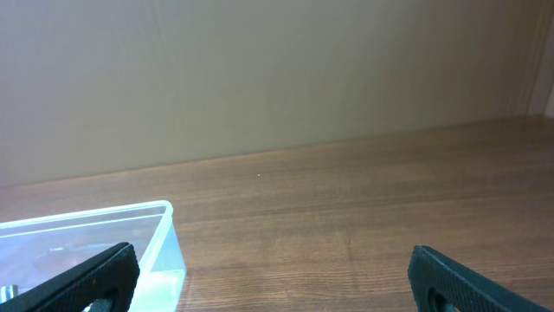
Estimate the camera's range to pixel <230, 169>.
58.2 centimeters or so.
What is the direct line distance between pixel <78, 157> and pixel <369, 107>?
It's about 66.3 centimeters.
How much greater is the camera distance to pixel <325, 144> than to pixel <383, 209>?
Pixel <325, 144> sits 22.6 centimeters further back.
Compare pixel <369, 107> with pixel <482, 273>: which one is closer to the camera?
pixel <482, 273>
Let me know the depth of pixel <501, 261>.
Depth: 29.3 centimeters.
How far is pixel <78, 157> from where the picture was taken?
Roughly 64.4 centimeters.
